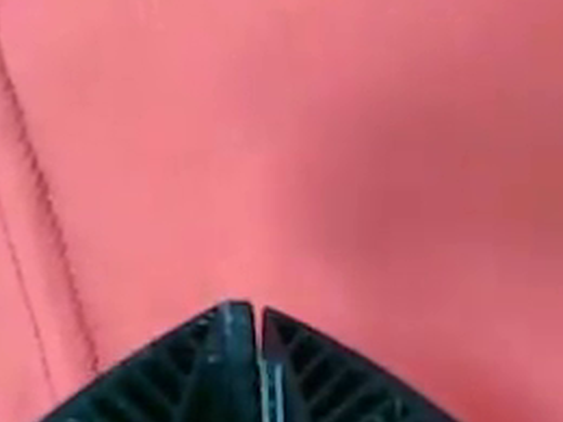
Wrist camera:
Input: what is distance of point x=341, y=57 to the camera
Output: 0.15 m.
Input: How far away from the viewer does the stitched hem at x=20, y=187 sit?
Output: 0.16 m.
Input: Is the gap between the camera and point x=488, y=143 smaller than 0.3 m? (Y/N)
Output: Y.
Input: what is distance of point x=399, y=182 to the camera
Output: 0.16 m.
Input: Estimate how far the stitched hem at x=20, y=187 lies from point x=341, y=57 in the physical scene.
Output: 0.06 m.
